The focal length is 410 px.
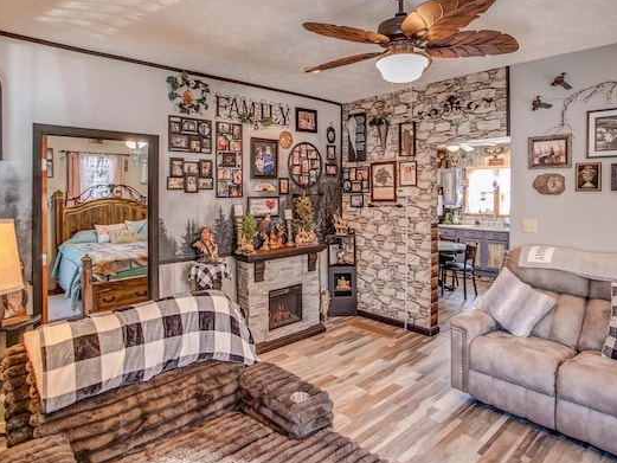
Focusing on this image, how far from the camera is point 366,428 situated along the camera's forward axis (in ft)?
9.63

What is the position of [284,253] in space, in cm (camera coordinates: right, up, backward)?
(-26, -25, -454)

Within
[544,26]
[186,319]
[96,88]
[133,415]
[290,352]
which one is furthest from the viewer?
[290,352]

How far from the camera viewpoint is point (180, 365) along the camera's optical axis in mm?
2236

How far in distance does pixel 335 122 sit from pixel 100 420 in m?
4.55

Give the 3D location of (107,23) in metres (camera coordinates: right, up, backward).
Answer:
(-1.42, 1.47, -2.93)

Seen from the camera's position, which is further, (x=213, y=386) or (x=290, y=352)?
(x=290, y=352)

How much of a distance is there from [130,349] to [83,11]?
7.32 feet

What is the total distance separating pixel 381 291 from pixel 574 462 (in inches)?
115

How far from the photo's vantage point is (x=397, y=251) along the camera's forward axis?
507 centimetres

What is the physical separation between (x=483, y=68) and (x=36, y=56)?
3.90 metres

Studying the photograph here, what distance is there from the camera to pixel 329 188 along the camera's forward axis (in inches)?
219

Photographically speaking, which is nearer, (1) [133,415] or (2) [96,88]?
(1) [133,415]

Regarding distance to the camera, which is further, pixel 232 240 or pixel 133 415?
pixel 232 240

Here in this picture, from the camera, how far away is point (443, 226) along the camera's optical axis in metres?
8.29

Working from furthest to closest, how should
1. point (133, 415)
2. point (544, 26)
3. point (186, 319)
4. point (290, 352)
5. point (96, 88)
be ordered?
point (290, 352), point (96, 88), point (544, 26), point (186, 319), point (133, 415)

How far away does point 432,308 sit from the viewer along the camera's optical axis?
479 centimetres

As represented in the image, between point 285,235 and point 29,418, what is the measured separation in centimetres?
342

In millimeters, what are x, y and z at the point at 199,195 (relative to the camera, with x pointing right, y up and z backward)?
(-1116, 365, -4255)

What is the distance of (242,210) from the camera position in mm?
4536

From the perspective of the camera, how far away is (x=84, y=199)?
254 inches

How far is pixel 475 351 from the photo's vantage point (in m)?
3.16

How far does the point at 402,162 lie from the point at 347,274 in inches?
64.8
